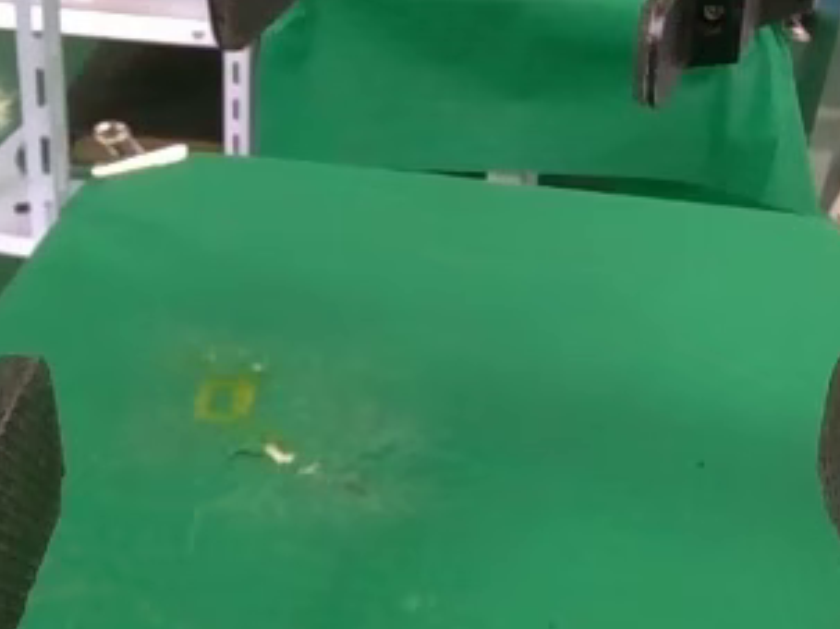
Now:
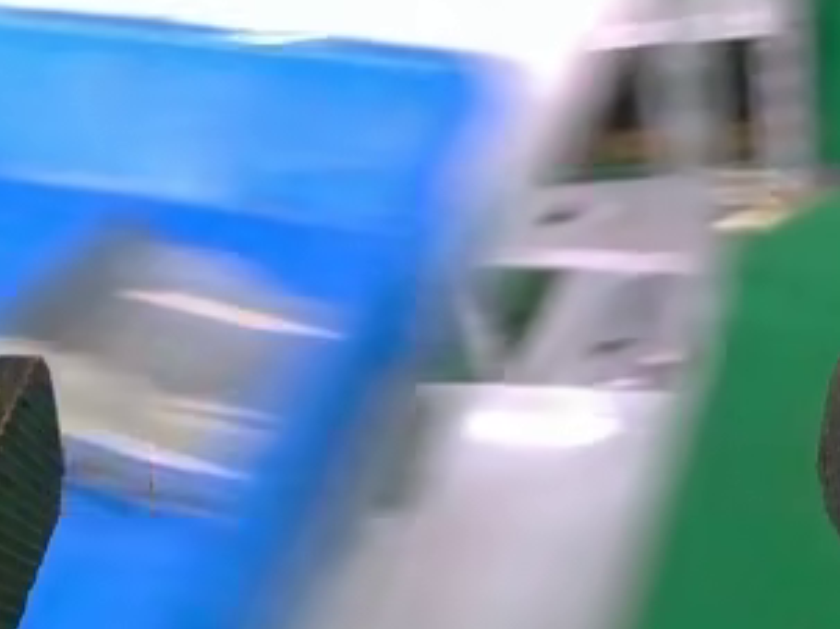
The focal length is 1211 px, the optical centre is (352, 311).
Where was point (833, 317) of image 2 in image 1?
[155, 256]
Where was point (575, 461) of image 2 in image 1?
out of view
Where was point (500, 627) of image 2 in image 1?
out of view
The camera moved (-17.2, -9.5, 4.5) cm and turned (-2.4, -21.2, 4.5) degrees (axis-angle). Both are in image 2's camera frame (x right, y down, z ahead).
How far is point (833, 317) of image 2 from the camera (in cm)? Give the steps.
Same point in image 1: (155, 256)
Lens distortion: small
Corrected for the turn = (155, 256) rotated by (2.4, 21.2, -4.5) degrees = (602, 202)
Parallax in x = 602 - 833 = -231 px
Pixels from centre = 602 - 352 = 250 px
Depth = (focal length · move right - pixels from centre · move ahead) / parallax = (1211 · (-17.2) - 250 · 4.5) / (-231) = (-20829.2 - 1125) / (-231) = -21954.2 / (-231) = 95.0 cm
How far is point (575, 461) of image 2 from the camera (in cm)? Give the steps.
Same point in image 1: out of view, so can't triangulate
Depth by eye ≈ 90.8 cm
